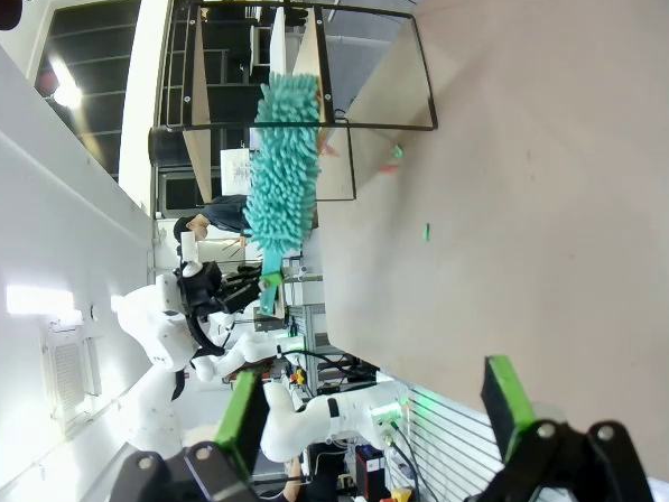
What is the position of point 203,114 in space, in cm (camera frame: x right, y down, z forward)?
(-17.5, -18.4, 51.0)

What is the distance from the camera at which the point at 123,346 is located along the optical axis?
13.319 feet

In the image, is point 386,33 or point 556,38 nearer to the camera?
point 556,38

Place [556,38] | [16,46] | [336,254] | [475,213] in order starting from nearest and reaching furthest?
[556,38]
[475,213]
[336,254]
[16,46]

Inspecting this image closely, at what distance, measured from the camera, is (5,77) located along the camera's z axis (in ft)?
5.680

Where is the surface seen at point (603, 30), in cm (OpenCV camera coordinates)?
(22.7, -18.5, 25.3)

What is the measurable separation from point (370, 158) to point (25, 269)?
2.605 meters

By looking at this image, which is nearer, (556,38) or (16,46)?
(556,38)

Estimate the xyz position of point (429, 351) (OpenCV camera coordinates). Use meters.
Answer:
(0.149, 0.155, 0.613)

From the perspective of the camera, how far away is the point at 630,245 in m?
0.264

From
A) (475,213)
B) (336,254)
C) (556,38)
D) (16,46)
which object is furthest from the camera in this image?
(16,46)

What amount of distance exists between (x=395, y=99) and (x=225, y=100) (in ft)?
17.018

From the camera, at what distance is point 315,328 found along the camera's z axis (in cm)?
243.6

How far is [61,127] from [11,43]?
107.87 inches

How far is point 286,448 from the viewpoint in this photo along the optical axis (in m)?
0.927

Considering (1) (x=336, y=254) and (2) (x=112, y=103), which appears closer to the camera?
(1) (x=336, y=254)

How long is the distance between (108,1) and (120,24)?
1.908ft

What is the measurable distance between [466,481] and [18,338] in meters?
2.667

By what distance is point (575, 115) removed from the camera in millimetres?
309

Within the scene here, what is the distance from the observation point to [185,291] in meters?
0.637

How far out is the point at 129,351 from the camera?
166.05 inches

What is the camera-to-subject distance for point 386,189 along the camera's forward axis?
2.454 ft

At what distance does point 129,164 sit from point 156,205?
68.0 cm
